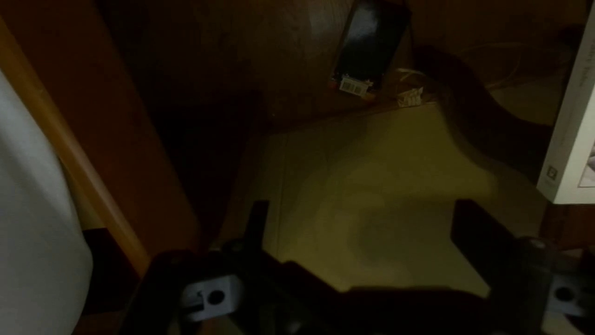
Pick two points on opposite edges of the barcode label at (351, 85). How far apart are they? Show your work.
Real span ≈ 6.0 cm
Edge pixels: (341, 82), (366, 91)
Span in the image = √((366 − 341)² + (91 − 82)²) = 27 px
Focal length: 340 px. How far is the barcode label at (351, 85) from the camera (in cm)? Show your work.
Distance = focal length × real span / span in the image = 340 × 6.0 / 27 = 75.6 cm
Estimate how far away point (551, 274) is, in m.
0.093
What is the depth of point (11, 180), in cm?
21.4
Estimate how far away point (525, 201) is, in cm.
45.0
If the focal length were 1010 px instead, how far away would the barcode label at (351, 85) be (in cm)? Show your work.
Distance = focal length × real span / span in the image = 1010 × 6.0 / 27 = 224.4 cm
